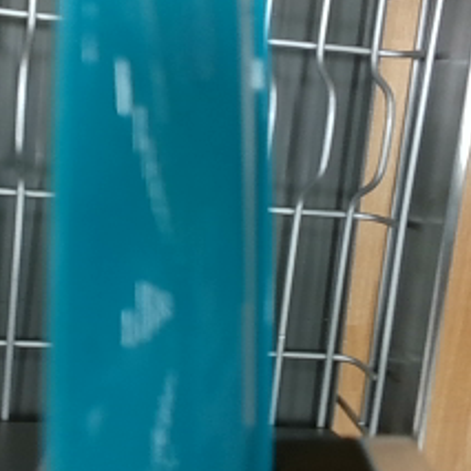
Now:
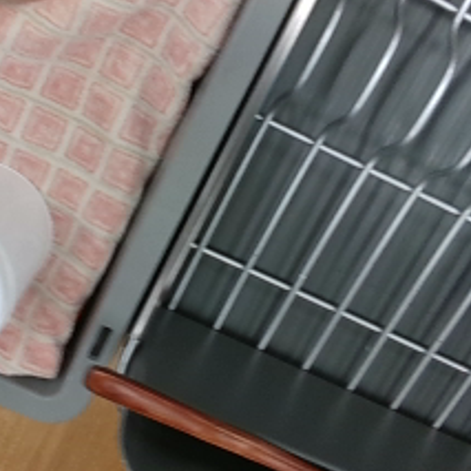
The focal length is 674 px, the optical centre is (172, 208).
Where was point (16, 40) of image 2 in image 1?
out of view
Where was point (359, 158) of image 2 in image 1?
out of view
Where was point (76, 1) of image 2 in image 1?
out of view
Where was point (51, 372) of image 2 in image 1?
out of view
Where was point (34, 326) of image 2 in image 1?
out of view
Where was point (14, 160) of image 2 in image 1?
out of view
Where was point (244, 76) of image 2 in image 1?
out of view
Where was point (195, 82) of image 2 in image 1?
out of view
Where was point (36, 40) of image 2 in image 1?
out of view
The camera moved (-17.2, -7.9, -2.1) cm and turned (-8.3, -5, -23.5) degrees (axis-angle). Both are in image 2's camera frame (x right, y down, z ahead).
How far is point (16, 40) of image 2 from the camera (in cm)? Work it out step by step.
Same point in image 1: out of view, so can't triangulate
Depth ≈ 29.9 cm
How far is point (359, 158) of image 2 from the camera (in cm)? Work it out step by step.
Same point in image 1: out of view, so can't triangulate
Depth ≈ 38.9 cm
